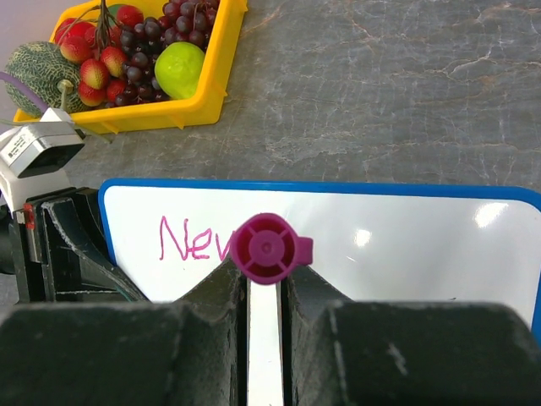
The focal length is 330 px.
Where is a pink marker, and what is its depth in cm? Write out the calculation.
Pixel: (267, 249)
Edge pixels: (244, 223), (292, 270)
Size in the image = sqrt((292 - 244)^2 + (270 - 223)^2) = 67 px
True size ≈ 1.5 cm
Depth = focal length * true size / size in the image = 330 * 1.5 / 67 = 7.4 cm
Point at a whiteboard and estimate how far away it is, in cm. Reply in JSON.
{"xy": [391, 241], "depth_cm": 18.1}
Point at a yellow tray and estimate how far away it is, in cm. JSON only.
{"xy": [198, 110], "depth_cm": 40.5}
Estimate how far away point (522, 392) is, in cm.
3.0
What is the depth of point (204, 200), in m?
0.227
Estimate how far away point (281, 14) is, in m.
0.464
